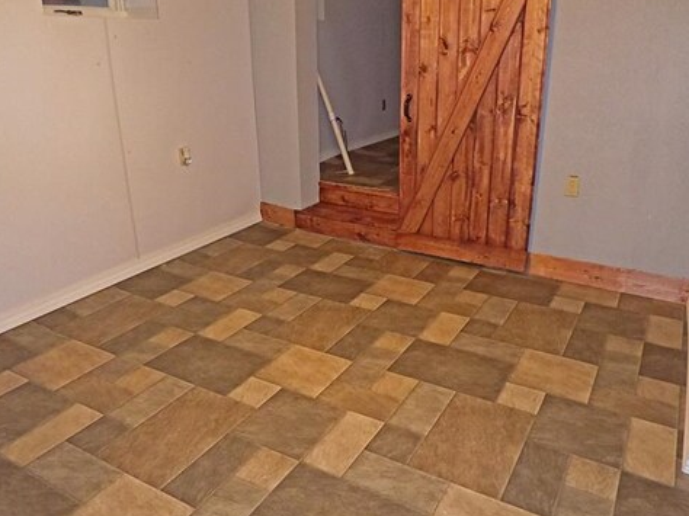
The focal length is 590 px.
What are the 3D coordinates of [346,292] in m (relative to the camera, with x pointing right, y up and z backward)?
(0.02, -0.20, -3.42)

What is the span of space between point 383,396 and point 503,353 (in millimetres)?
663

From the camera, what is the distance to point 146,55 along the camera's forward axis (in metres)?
3.47

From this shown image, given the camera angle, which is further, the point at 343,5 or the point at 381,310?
the point at 343,5

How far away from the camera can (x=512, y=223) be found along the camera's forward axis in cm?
359

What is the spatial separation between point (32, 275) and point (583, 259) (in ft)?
10.0

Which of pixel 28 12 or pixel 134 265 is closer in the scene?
pixel 28 12

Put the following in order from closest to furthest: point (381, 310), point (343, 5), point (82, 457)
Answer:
1. point (82, 457)
2. point (381, 310)
3. point (343, 5)

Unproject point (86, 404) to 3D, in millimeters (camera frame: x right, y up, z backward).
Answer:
(-1050, -596, -2462)

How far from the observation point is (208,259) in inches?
155

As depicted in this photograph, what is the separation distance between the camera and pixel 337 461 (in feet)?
6.95

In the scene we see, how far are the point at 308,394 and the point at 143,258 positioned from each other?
5.86 ft

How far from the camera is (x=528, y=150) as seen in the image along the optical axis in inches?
133

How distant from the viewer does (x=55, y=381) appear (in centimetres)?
263

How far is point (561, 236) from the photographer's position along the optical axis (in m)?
3.45

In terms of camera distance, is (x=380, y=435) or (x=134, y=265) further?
(x=134, y=265)

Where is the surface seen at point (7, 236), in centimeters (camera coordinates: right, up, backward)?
(-167, 11, -298)

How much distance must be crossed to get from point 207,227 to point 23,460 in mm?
2244

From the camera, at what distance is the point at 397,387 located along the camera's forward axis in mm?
2528

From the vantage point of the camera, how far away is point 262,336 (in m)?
2.96

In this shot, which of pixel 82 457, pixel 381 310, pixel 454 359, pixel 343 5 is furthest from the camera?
pixel 343 5

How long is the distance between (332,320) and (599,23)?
82.5 inches

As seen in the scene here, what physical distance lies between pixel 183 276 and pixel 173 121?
0.99 m
